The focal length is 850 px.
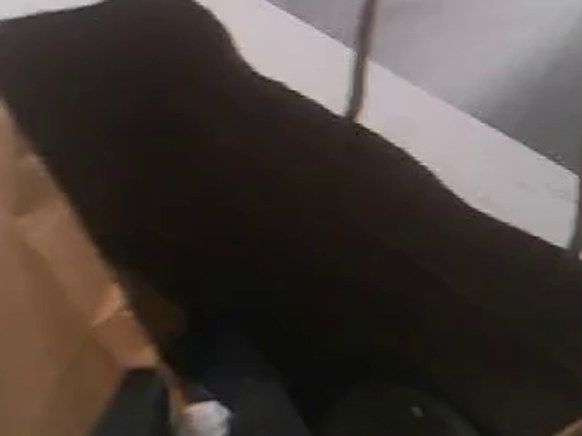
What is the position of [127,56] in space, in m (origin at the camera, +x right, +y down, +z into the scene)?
(-0.050, -0.049, 0.257)

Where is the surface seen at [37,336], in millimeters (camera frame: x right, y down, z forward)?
(-66, 31, 219)

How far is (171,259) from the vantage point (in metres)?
0.355

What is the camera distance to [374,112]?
667 mm

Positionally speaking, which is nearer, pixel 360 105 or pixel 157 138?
pixel 157 138

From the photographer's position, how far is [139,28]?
0.813 feet

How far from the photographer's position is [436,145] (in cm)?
65.6

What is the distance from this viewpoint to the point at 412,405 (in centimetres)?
35.8

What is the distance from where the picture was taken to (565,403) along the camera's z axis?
29.4 centimetres

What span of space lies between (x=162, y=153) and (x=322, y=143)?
64 millimetres

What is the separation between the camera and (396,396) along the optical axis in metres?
0.359

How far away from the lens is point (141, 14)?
0.798 ft

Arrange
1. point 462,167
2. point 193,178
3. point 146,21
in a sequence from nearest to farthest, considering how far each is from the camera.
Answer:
point 146,21 < point 193,178 < point 462,167

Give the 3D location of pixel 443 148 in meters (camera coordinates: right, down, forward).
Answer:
(0.113, -0.052, 0.654)

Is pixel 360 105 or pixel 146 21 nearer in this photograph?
pixel 146 21

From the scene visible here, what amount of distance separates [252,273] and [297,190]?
0.210 feet

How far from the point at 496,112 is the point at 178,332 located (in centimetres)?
47.9

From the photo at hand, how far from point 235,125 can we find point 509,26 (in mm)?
506

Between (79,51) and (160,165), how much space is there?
0.070m

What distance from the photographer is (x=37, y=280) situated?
0.688ft

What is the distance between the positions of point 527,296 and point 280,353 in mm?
133

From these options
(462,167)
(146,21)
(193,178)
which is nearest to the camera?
(146,21)
